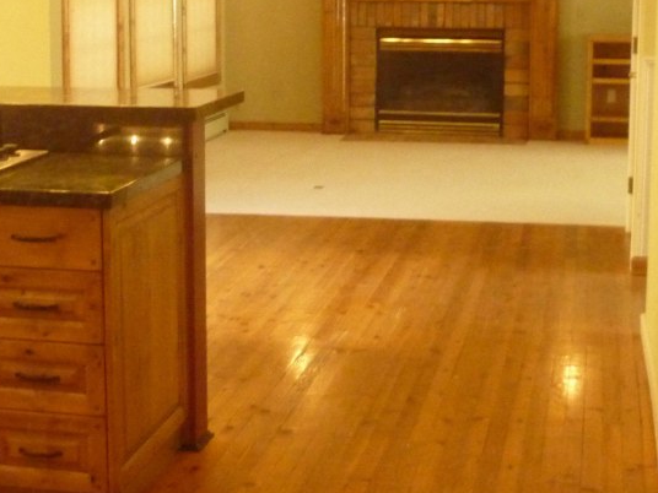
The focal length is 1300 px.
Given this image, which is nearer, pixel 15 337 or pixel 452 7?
pixel 15 337

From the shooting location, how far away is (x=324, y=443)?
4.16 metres

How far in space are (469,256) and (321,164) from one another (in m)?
3.18

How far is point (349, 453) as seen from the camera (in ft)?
13.4

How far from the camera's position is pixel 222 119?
11.5 metres

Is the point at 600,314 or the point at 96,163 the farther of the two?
the point at 600,314

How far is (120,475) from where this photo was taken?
3.52 metres

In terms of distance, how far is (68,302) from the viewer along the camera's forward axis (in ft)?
11.2

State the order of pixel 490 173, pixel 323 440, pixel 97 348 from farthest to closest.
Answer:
pixel 490 173, pixel 323 440, pixel 97 348

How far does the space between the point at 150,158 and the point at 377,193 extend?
4.86 metres

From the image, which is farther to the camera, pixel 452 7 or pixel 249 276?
pixel 452 7

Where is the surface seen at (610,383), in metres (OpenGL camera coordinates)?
(1.01, -0.49, -4.77)

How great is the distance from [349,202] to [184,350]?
4.30 meters

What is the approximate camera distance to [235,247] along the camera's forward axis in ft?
22.7

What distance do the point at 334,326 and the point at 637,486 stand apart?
187 centimetres

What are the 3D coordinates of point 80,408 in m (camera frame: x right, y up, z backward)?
(-0.66, -0.43, -3.46)

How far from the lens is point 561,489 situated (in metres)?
3.82

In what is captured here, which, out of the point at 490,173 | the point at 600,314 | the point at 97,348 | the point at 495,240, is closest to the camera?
the point at 97,348

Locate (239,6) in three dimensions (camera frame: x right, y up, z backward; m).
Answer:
(-0.79, 2.13, -11.46)

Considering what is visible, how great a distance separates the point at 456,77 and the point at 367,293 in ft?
18.8

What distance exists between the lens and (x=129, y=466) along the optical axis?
141 inches

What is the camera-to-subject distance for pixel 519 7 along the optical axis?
1096 centimetres

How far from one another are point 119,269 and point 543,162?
22.7 feet
